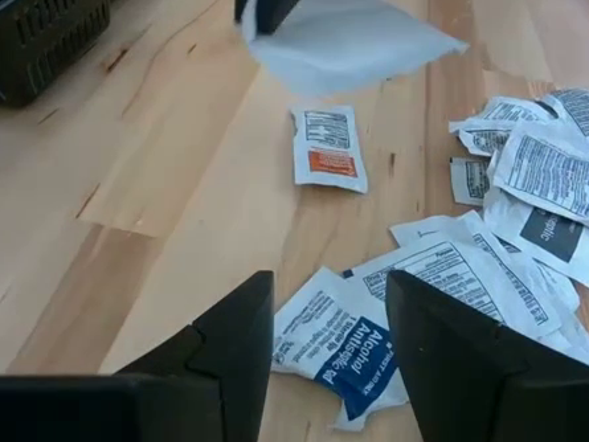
Can you tell how far the spot at (0,220) is from the camera? Tell me briefly.
=> Close to 6.5 in.
Can you tell how far the spot at (260,395) is from the camera? Tell me briefly.
=> Close to 3.3 in.
Can you tell how far the spot at (404,98) is from the camera? Tell me briefly.
=> Close to 9.4 in.
